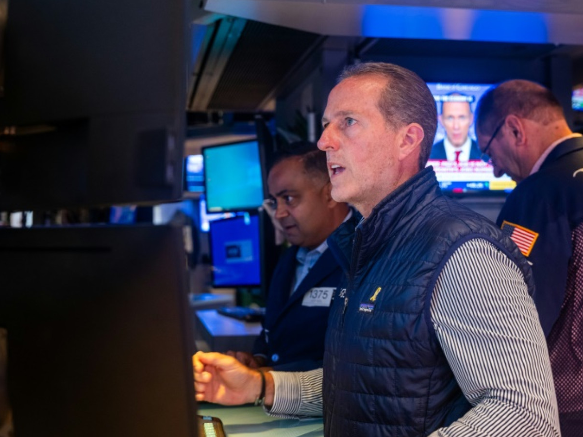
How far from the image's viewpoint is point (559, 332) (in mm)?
2196

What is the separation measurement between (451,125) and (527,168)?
0.96 meters

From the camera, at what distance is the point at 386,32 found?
2.73 metres

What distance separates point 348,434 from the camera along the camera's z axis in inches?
55.1

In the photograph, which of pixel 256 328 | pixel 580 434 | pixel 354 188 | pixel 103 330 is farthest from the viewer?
pixel 256 328

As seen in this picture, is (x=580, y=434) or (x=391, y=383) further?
(x=580, y=434)

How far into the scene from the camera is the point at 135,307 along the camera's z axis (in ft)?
2.62

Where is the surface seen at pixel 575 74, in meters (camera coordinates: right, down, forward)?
(1.73, -0.88, 4.07)

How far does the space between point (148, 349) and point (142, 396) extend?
2.3 inches

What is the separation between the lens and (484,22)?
2527 millimetres

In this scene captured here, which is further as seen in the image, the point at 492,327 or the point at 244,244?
the point at 244,244

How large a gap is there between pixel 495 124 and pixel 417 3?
0.65 m

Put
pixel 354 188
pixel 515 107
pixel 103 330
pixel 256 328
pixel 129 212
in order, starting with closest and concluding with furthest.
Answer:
pixel 103 330
pixel 354 188
pixel 515 107
pixel 256 328
pixel 129 212

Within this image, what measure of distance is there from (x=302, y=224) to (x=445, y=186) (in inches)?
51.1

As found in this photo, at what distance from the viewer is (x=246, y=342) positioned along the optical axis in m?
3.55

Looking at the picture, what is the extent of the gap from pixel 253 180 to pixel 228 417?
2.20 meters

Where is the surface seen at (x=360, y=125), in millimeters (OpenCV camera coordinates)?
(164, -219, 1585)

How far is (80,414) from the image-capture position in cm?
83

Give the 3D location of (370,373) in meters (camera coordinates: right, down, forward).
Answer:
(0.16, 0.31, 1.36)

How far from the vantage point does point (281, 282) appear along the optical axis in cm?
275

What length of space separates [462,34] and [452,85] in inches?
36.8

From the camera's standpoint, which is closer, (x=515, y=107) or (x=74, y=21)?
(x=74, y=21)

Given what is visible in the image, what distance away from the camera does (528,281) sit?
1.39 m
